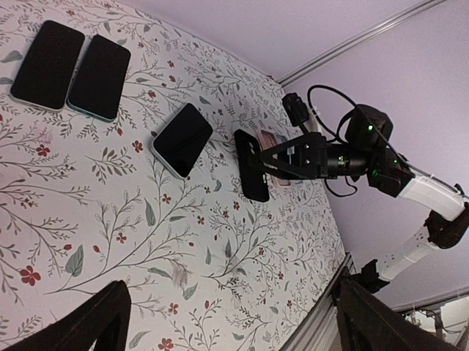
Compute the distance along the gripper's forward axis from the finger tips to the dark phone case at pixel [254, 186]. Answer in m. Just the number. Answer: 0.365
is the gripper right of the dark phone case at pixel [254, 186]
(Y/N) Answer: N
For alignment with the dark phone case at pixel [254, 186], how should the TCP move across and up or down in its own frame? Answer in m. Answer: right by 0.042, down by 0.148
